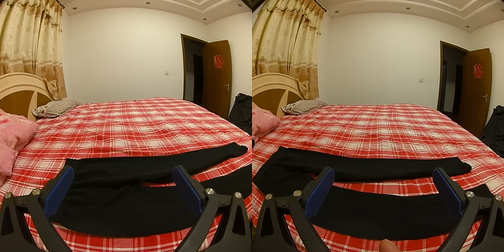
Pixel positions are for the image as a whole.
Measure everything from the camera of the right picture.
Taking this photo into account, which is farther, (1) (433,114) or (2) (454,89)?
(2) (454,89)

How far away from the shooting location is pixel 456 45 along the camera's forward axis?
1856mm

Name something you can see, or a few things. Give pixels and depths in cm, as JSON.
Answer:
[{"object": "brown door", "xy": [476, 96], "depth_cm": 187.4}]

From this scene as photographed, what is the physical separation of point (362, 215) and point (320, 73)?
2428mm

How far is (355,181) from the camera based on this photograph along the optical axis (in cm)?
32.6

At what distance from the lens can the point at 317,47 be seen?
5.335ft

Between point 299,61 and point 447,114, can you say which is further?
point 447,114

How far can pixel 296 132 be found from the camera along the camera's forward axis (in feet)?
2.170

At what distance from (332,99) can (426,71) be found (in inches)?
81.59

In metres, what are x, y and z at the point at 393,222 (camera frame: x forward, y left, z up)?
(0.192, -0.032, -0.205)

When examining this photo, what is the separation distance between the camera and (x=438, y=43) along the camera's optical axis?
75.43 inches

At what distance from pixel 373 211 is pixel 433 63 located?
8.889 ft

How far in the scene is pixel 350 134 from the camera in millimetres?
672

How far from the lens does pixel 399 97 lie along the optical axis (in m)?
2.373

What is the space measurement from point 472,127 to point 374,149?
2658 millimetres

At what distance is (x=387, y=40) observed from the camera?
1.972m

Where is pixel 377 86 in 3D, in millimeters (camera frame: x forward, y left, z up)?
(2294, 6, 794)
